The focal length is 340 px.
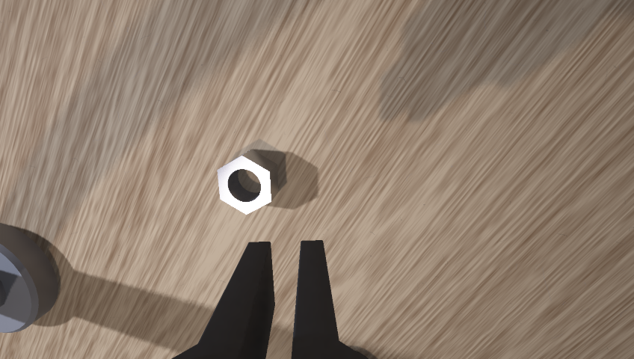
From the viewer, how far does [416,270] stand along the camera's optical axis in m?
0.222

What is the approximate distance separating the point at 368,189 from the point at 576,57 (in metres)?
0.125

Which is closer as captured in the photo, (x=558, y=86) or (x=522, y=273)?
(x=558, y=86)

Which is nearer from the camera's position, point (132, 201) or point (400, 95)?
point (400, 95)

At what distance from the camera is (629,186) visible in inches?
7.36

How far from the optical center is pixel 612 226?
0.195 meters

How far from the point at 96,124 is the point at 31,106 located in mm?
48

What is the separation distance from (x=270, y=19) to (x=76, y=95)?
0.137 m

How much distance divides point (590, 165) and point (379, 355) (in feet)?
0.591

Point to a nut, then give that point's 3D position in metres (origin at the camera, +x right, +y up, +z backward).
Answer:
(238, 191), at (-0.049, -0.008, -0.214)

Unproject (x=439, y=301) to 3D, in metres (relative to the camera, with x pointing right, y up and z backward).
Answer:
(0.081, -0.081, -0.226)

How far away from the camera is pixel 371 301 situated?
234mm

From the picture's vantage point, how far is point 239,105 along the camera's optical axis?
0.206m

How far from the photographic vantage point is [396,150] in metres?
0.200

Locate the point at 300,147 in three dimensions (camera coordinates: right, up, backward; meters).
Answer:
(-0.010, 0.019, -0.208)

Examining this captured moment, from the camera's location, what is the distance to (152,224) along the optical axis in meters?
0.242

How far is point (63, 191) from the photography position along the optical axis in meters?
0.245

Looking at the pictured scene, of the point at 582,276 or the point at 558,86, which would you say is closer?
the point at 558,86
